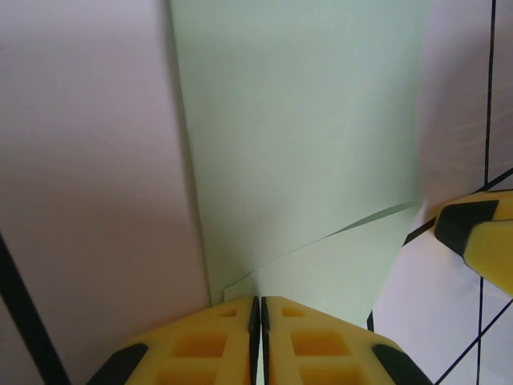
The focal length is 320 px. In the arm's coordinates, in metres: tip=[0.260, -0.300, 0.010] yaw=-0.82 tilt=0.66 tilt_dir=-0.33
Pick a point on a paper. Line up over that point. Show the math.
Paper: pixel (300, 90)
Spot straight below the gripper: (255, 307)
Error right in the picture ≈ 0.014 m
Error up in the picture ≈ 0.063 m
Picture right, in the arm's axes = (cos(yaw), sin(yaw)) = (cos(-0.82), sin(-0.82)) = (0.682, -0.731)
Picture up, in the arm's axes = (-sin(yaw), cos(yaw)) = (0.731, 0.682)
Move = error right × picture right + error up × picture up = 0.014 × (0.682, -0.731) + 0.063 × (0.731, 0.682) = (0.056, 0.033) m
New position = tip + move = (0.260, -0.300) + (0.056, 0.033) = (0.316, -0.267) m
Length of the move = √(0.056² + 0.033²) = 0.065 m
Lined up already (within 0.02 m)? 0.065 ≥ 0.02, so no
